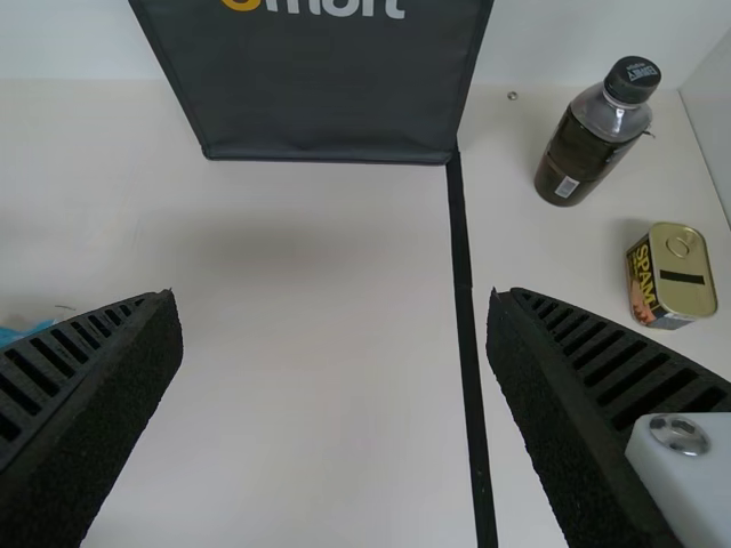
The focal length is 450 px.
**Question:** Claim one: the bottle near 605,120 sits left of the black strip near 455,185. Claim two: the bottle near 605,120 sits right of the black strip. Which claim is false, the first claim or the second claim?
**Answer:** the first claim

**Question:** Nudge the bottle near 605,120 a little leftward in the picture: are the black strip and the bottle near 605,120 then further apart or closer together?
**Answer:** closer together

